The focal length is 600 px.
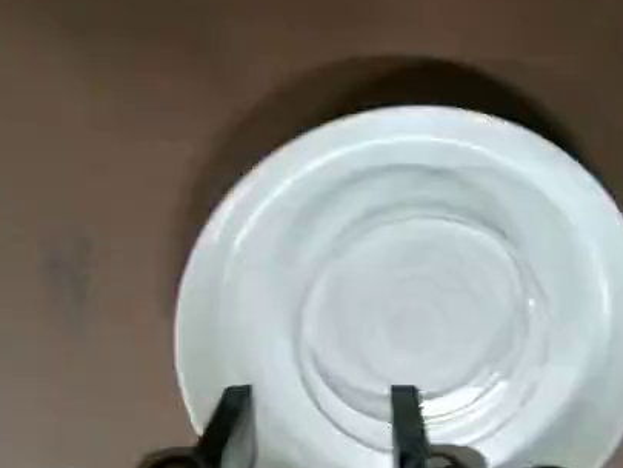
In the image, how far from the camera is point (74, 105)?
23.3 cm

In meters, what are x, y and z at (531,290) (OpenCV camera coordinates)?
(0.090, 0.023, 0.238)

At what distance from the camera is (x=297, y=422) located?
10.11 inches

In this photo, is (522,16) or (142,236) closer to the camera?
(522,16)

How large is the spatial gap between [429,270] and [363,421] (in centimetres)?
7.2

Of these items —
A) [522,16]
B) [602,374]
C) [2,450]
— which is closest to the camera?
[522,16]

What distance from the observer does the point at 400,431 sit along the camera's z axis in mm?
124

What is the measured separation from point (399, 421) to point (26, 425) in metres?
0.200

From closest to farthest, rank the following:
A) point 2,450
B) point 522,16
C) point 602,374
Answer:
1. point 522,16
2. point 602,374
3. point 2,450

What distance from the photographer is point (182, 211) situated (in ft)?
0.791

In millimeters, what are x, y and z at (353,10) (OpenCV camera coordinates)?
(16, -84, 219)

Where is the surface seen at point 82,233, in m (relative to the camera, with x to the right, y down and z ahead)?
(-0.091, -0.001, 0.245)

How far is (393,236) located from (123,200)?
10.7 centimetres

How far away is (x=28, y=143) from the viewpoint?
9.36 inches

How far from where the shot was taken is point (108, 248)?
24.6 centimetres

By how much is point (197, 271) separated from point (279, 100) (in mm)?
72

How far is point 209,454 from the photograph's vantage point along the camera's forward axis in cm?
12.0

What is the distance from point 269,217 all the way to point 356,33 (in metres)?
0.077

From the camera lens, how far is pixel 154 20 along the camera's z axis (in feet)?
0.735

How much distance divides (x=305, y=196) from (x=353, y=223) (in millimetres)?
22

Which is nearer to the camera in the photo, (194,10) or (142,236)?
(194,10)

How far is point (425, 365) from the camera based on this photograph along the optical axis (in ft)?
0.817

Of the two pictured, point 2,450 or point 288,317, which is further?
point 2,450
